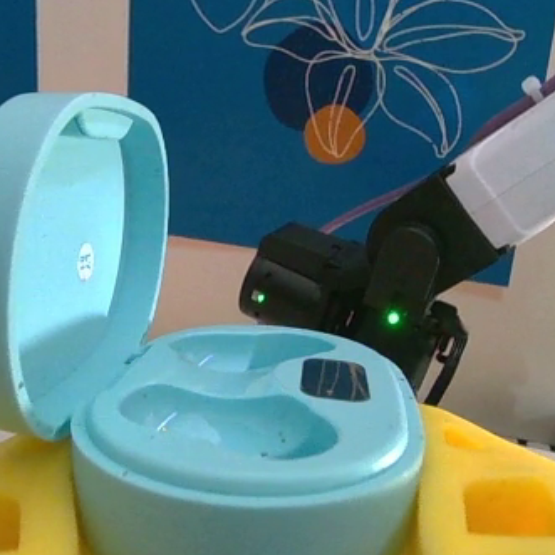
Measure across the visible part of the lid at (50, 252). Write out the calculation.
Physical size ≈ 3.7 cm
Opposite edges: (25, 432), (73, 97)
Apparent size = √((73 - 25)² + (432 - 97)²) = 338 px
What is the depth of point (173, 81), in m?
0.702
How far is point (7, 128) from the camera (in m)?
0.070
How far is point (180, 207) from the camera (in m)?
0.739
